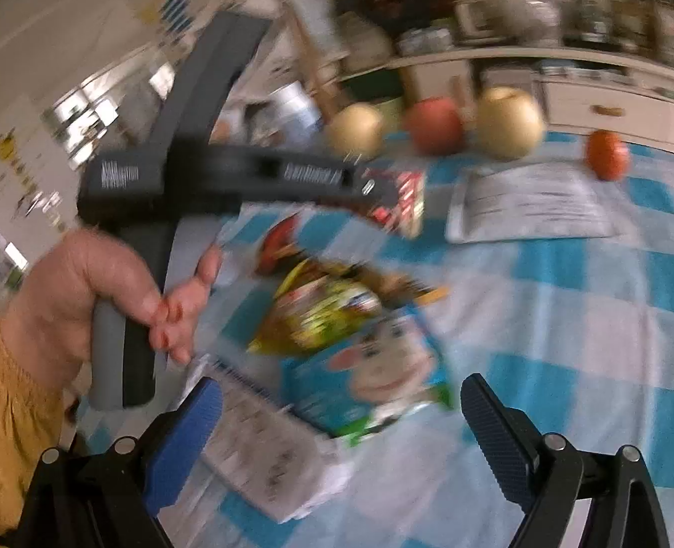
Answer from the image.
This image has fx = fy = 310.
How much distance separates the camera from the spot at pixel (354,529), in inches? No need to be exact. 5 in
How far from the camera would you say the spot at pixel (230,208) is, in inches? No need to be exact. 5 in
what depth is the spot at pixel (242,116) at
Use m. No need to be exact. 1.31 m
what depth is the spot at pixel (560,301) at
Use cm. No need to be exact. 16 cm
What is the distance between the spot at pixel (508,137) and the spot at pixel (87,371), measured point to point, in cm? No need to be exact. 38 cm
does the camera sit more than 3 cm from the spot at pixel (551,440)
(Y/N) Y
